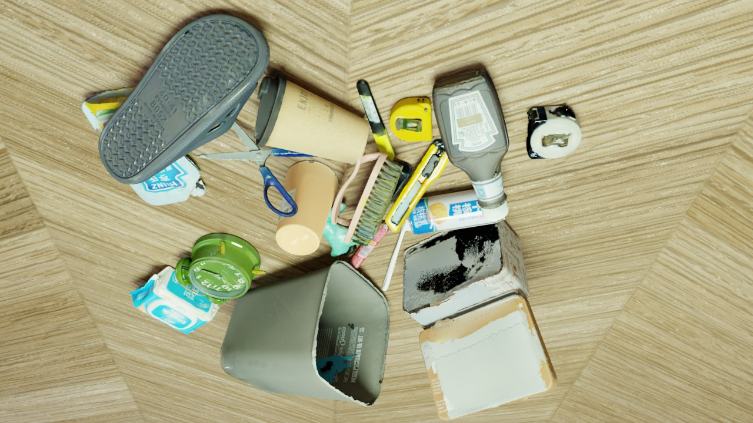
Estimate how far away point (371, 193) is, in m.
0.713
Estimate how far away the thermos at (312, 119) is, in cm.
67.6
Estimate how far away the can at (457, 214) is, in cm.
77.9
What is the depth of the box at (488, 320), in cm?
78.0
